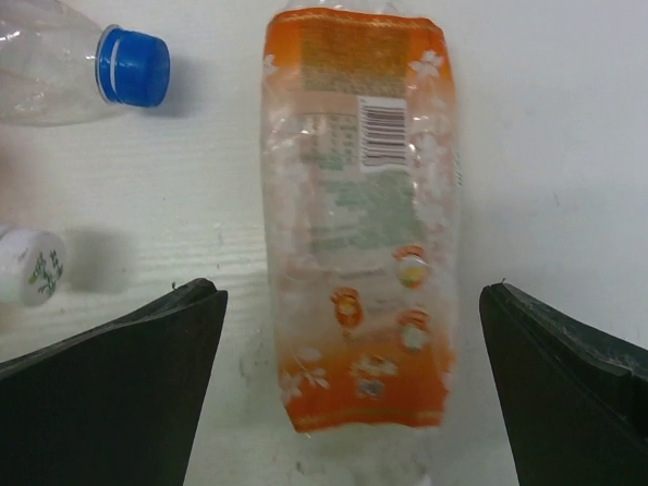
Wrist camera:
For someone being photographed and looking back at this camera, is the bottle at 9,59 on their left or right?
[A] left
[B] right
[B]
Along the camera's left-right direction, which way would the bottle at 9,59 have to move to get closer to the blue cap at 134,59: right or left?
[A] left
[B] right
[B]
